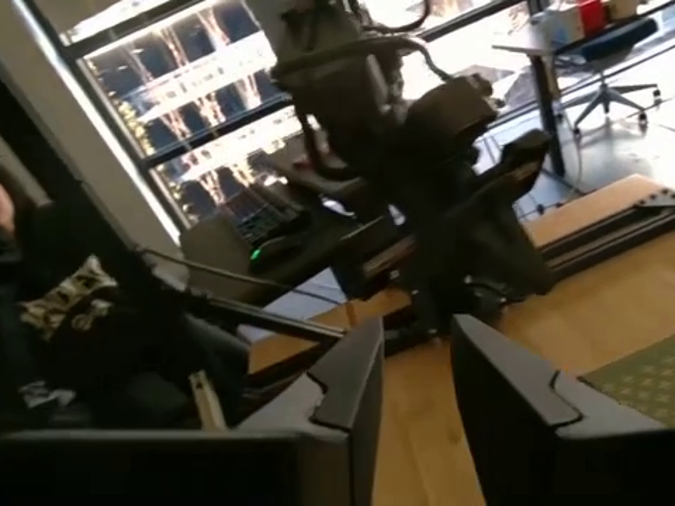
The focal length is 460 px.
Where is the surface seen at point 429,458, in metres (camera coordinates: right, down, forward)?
(0.102, 0.227, 0.493)

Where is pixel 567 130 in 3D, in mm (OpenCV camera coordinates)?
(1573, -842, 2974)

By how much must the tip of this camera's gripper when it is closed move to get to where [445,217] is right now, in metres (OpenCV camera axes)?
(0.048, -0.042, 0.180)

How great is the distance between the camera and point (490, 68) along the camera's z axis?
3298 millimetres

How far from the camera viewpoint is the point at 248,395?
2.199ft

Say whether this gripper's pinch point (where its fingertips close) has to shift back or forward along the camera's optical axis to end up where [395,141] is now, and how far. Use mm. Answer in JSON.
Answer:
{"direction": "forward", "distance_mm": 206}

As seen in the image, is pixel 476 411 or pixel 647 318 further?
pixel 647 318

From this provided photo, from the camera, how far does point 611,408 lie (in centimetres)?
5.9

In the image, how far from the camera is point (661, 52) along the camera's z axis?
303.4 cm

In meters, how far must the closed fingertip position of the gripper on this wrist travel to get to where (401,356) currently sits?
0.564

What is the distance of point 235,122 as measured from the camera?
3.471 meters

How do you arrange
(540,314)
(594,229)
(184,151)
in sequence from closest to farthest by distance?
(540,314), (594,229), (184,151)

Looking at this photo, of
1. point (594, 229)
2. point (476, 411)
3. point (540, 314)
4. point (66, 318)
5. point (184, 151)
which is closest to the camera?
point (476, 411)

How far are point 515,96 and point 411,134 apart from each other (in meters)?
3.416

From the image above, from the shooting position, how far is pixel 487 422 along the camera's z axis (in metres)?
0.078

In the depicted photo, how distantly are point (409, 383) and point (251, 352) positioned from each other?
31.9cm

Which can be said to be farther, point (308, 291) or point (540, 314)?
point (308, 291)

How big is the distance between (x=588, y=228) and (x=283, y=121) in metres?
3.045

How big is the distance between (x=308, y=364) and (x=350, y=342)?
0.645 m

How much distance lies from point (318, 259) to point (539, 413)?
85.6 centimetres

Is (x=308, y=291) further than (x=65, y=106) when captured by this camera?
No

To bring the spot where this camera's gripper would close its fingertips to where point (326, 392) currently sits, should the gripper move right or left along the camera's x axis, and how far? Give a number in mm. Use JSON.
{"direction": "left", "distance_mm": 22}

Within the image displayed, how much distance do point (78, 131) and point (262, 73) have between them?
127.6 cm

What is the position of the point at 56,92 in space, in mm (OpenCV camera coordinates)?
(-1784, -1030, 3071)

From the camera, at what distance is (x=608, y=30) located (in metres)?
1.937

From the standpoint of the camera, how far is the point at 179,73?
130.82 inches

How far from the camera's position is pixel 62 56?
3.202m
